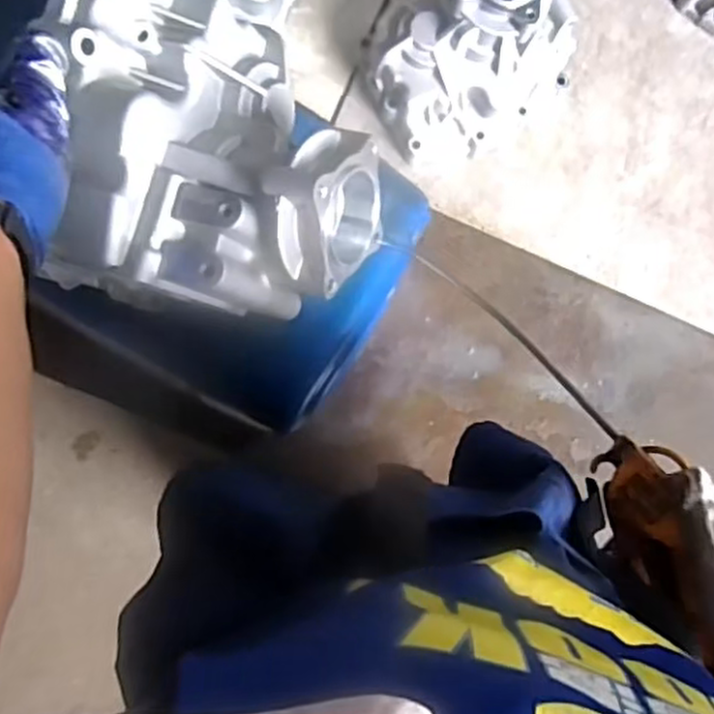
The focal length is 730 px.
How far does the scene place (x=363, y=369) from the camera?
35.53 inches

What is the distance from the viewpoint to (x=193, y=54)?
1.688ft

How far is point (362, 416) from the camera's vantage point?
89.7 centimetres

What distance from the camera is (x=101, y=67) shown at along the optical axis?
507 millimetres

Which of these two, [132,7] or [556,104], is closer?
[132,7]

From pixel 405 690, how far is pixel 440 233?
74.7cm

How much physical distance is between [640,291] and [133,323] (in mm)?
610

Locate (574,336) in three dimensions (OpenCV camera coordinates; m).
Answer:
(0.281, -0.027, 0.911)

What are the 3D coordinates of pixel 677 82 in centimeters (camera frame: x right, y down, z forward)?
(42.5, -36.3, 92.4)

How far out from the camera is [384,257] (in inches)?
26.65

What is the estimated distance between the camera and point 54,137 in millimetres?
472

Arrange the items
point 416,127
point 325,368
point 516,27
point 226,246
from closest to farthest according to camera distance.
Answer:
1. point 226,246
2. point 325,368
3. point 516,27
4. point 416,127

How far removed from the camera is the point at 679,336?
2.977 ft

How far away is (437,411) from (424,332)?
3.95 inches

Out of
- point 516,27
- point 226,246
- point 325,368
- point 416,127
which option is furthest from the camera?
point 416,127

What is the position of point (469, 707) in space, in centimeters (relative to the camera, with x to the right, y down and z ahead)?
(2.9, 9.0, 18.3)

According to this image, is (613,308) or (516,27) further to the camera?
(613,308)

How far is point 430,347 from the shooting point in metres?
0.911

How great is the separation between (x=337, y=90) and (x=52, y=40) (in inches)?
19.37

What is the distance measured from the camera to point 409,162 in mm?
902

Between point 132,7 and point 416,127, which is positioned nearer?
point 132,7

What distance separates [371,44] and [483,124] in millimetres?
156

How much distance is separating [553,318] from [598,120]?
0.880 feet
